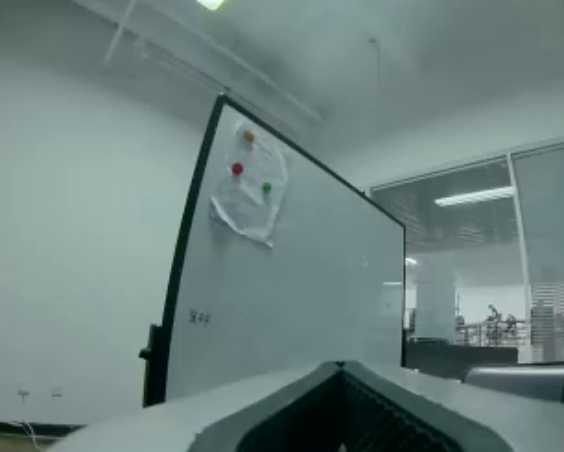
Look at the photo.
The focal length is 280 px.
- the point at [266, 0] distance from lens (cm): 205
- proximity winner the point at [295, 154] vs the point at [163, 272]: point at [295, 154]
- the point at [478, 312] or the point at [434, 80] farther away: point at [434, 80]
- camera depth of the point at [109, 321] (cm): 198
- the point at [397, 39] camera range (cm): 210
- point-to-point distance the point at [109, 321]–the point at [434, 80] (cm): 349
